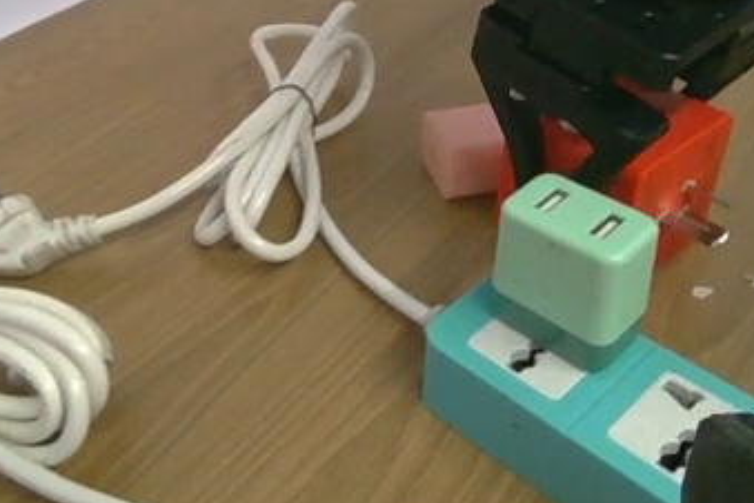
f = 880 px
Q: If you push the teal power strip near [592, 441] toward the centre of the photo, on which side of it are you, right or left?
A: right
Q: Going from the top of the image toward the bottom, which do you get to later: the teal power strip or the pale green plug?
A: the teal power strip
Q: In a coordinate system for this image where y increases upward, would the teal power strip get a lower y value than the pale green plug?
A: yes
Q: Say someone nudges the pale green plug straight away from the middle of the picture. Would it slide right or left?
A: right
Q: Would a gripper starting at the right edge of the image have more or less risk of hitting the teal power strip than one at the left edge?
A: more
